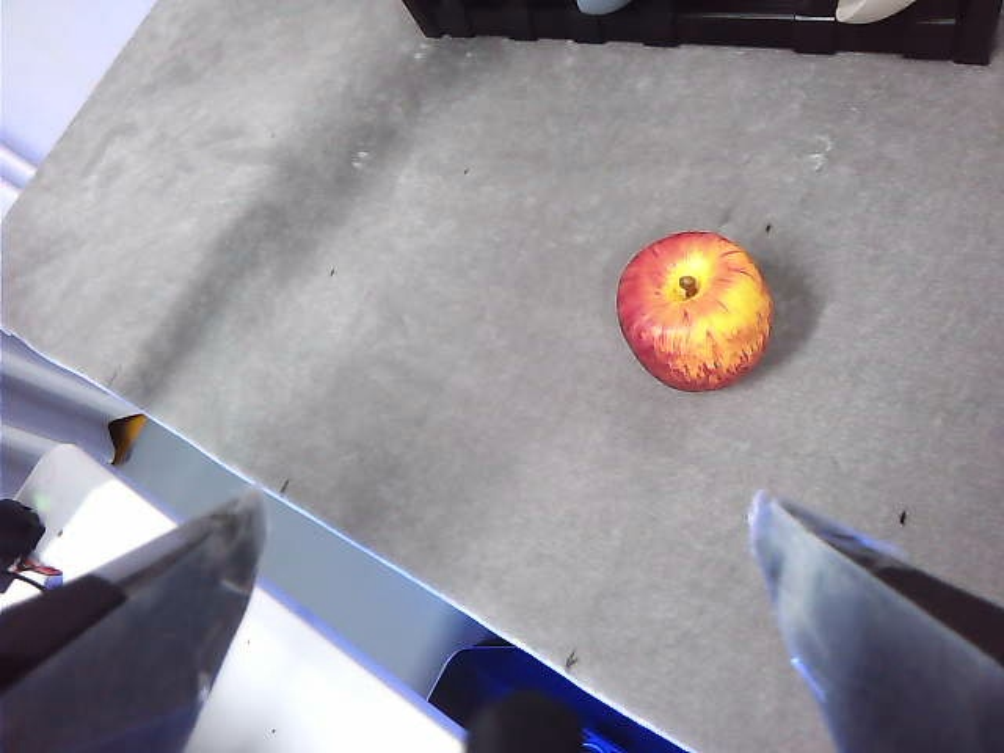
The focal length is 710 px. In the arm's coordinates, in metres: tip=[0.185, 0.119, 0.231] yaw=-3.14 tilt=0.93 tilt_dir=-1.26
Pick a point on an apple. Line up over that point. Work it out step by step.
Apple: pixel (694, 308)
Spot straight below the gripper: (696, 660)
Error right in the image ≈ 0.025 m
Error up in the image ≈ 0.136 m
Image right, in the arm's axes = (cos(yaw), sin(yaw)) = (cos(-3.14), sin(-3.14)) = (-1.000, -0.002)
Image up, in the arm's axes = (-sin(yaw), cos(yaw)) = (0.002, -1.000)
Move = error right * image right + error up * image up = 0.025 * (-1.000, -0.002) + 0.136 * (0.002, -1.000) = (-0.025, -0.136) m
Goal = tip + move = (0.185, 0.119) + (-0.025, -0.136) = (0.160, -0.017) m
Length of the move = sqrt((-0.025)^2 + (-0.136)^2) = 0.138 m
Lined up before moving (within 0.02 m)? 0.138 >= 0.02, so no
